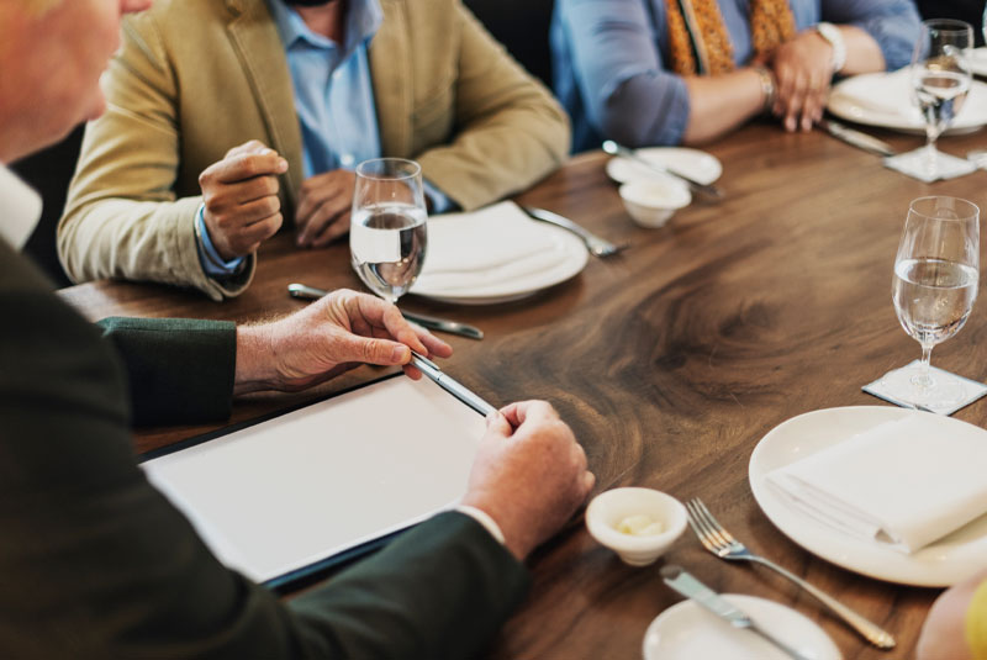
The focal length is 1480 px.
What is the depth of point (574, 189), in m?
1.840
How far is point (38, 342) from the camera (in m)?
0.948
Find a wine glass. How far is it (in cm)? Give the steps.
Location: (934, 290)
Endpoints: (922, 404), (946, 199)
Span in the image = sqrt((946 - 922)**2 + (404 - 199)**2) = 206 px
Real span ~ 18.3 cm
Depth = focal length * real span / span in the image = 1480 * 18.3 / 206 = 131.5 cm
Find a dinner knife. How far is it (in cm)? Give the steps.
Location: (411, 316)
Endpoints: (288, 286), (483, 336)
Span in the image = sqrt((483 - 288)**2 + (336 - 286)**2) = 201 px
Real span ~ 20.2 cm
Depth = focal length * real span / span in the image = 1480 * 20.2 / 201 = 148.7 cm
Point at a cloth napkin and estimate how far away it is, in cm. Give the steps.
Location: (486, 249)
Endpoints: (425, 260), (558, 237)
Span in the image = sqrt((558 - 425)**2 + (260 - 237)**2) = 135 px
Real span ~ 14.6 cm
Depth = focal length * real span / span in the image = 1480 * 14.6 / 135 = 160.1 cm
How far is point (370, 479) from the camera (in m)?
1.223
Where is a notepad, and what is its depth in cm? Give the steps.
Location: (322, 475)
Endpoints: (186, 515), (483, 431)
Span in the image = sqrt((483 - 186)**2 + (515 - 431)**2) = 309 px
Real span ~ 25.6 cm
Depth = focal length * real span / span in the image = 1480 * 25.6 / 309 = 122.6 cm
